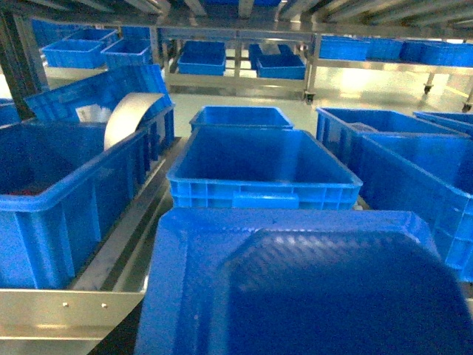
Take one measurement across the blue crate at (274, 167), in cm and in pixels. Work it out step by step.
Actual size: about 31.2 cm
Opposite edges: (172, 166), (347, 169)
Size in the image = sqrt((347 - 172)^2 + (169 - 166)^2) = 175 px
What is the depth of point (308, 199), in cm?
47.7
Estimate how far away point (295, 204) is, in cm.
46.5
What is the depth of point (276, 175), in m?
0.895
